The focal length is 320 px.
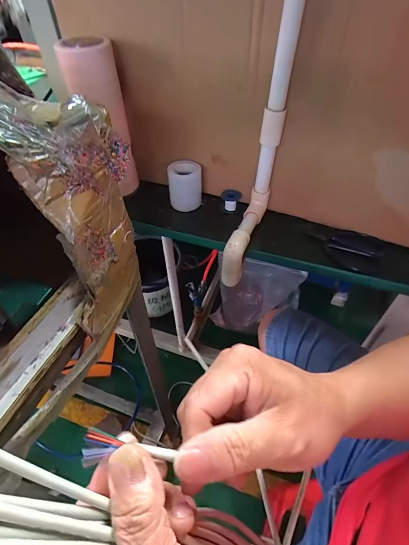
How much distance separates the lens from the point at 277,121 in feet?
1.252

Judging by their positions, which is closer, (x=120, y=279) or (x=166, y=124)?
(x=120, y=279)

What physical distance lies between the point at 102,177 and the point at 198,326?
779 mm

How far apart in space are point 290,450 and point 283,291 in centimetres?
81.8

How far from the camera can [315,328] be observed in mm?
572

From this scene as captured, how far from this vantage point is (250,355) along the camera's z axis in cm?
20.3

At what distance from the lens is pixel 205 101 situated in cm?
42.8

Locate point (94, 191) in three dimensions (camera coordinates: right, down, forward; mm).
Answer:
(-104, -77, 306)

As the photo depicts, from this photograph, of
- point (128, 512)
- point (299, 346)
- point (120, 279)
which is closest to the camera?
point (128, 512)

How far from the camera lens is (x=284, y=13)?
0.282 m

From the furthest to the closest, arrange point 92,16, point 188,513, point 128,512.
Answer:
point 92,16 > point 188,513 > point 128,512

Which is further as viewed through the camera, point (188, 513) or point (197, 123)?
point (197, 123)

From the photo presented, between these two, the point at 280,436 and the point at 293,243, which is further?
the point at 293,243

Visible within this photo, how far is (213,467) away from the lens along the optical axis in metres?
0.167

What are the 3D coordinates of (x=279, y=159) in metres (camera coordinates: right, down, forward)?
(0.099, -0.150, 0.427)

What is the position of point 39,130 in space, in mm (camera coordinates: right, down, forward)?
(-137, -118, 266)

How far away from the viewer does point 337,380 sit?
0.749 feet

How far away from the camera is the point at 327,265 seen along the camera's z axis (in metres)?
0.427

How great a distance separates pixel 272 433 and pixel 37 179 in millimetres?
266

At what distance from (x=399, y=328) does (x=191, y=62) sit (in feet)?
1.915

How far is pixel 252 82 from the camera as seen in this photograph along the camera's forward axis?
14.76 inches

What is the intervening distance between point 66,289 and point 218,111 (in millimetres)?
298

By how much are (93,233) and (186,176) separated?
18.7 cm
